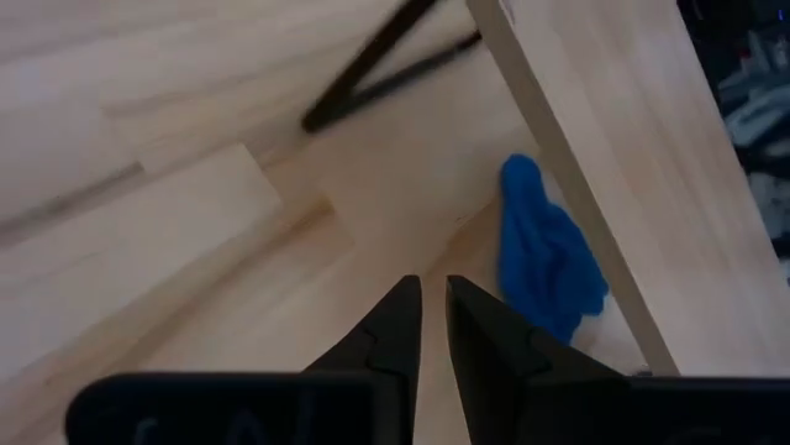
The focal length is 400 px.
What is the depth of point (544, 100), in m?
0.143
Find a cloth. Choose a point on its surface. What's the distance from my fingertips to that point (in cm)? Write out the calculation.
Where the fingertips would meet: at (434, 297), depth ≈ 11.0 cm
Cloth: at (552, 283), depth ≈ 33.6 cm
Ahead = object depth - fingertip depth = 33.6 - 11.0 = 22.6 cm
Right of the fingertips ≈ 12.0 cm
Down from the fingertips ≈ 2.9 cm
Straight-line distance = √(ahead² + right² + down²) = √(22.6² + 12.0² + 2.9²) = 25.8 cm
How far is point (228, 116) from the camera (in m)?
0.219
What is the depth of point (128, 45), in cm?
19.6
